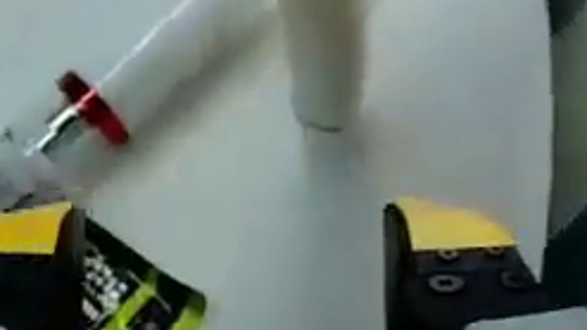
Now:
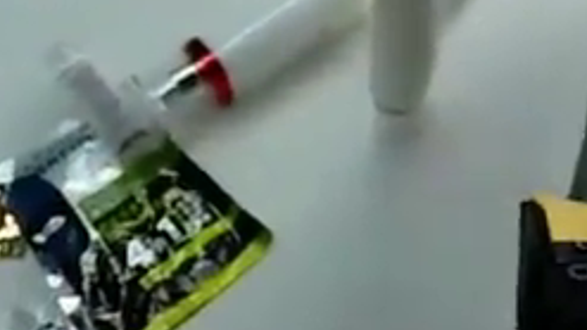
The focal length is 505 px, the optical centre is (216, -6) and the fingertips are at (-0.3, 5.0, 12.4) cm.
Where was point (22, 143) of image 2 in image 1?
out of view
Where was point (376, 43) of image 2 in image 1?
[290, 43]
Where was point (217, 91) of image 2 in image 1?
[105, 132]
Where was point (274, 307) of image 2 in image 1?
out of view
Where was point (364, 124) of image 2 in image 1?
[290, 147]
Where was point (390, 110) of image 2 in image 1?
[319, 126]
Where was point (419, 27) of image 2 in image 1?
[340, 15]
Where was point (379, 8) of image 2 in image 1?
out of view
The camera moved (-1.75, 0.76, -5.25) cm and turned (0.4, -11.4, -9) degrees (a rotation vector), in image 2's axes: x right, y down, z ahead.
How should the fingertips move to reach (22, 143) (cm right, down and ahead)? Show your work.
Match in image 1: out of view, so can't triangulate
Depth by eye ≈ 32.0 cm
Right of the camera ≈ -13.5 cm
Down from the camera ≈ 10.3 cm
From the fingertips = (right, down, depth) − fingertips = (-13.5, 10.3, 32.0) − (-0.3, 5.0, 12.4) = (-13.2, 5.3, 19.6) cm
Is that point where the fingertips would close? no
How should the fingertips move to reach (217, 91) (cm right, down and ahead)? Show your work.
Match in image 1: (105, 132)
Lens distortion: too large to triangulate
Depth by eye ≈ 29.6 cm
Right of the camera = (x − centre x) × depth / focal length = (217 − 216) × 29.6 / 505 = 0.1 cm
Down from the camera = (y − centre y) × depth / focal length = (91 − (-6)) × 29.6 / 505 = 5.7 cm
From the fingertips = (right, down, depth) − fingertips = (0.1, 5.7, 29.6) − (-0.3, 5.0, 12.4) = (0.4, 0.7, 17.2) cm
Is that point where the fingertips would close? no
